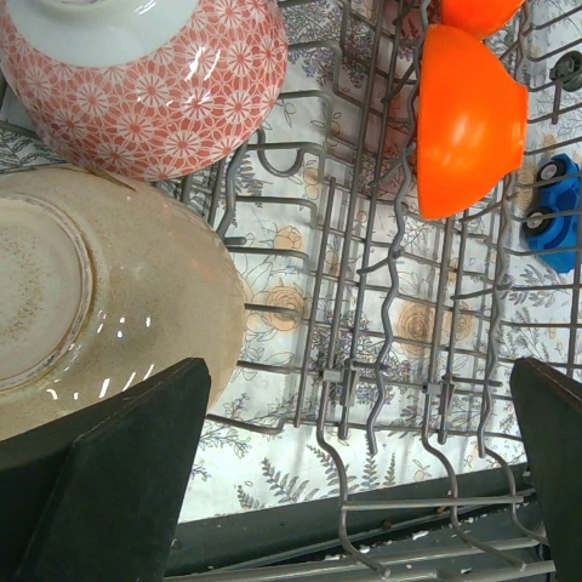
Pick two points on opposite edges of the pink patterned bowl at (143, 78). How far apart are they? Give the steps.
Physical size ≈ 9.7 cm
Edges: (15, 90), (279, 90)
Apparent size = 279 - 15 = 264 px
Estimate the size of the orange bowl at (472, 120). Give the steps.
Physical size ≈ 9.2 cm
Edges: (468, 206), (477, 39)
Apparent size = sqrt((477 - 468)^2 + (206 - 39)^2) = 167 px
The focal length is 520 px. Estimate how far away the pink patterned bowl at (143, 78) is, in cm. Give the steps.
Distance = focal length * physical size / apparent size = 520 * 9.7 / 264 = 19.1 cm
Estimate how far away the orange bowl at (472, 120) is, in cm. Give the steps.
Distance = focal length * physical size / apparent size = 520 * 9.2 / 167 = 28.6 cm
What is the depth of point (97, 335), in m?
0.153
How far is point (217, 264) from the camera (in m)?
0.200
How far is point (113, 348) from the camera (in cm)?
15.9
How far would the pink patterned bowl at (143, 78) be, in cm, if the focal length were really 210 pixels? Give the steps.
Distance = focal length * physical size / apparent size = 210 * 9.7 / 264 = 7.7 cm
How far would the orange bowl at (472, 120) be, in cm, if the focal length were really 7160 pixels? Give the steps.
Distance = focal length * physical size / apparent size = 7160 * 9.2 / 167 = 394.4 cm
